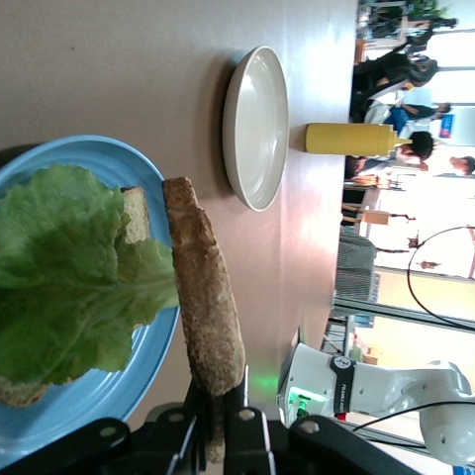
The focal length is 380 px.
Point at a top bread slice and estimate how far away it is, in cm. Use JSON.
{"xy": [206, 305], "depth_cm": 12.7}
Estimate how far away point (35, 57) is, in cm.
20.9
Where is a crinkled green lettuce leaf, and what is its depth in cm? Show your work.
Position in the image: (64, 272)
Edge pixels: (40, 169), (89, 370)
Apparent size = √((89 - 40)² + (370 - 169)²) = 207 px
Real size ≈ 11.9 cm
Depth = focal length × real size / apparent size = 380 × 11.9 / 207 = 21.8 cm
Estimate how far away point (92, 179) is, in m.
0.21
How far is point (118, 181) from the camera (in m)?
0.27
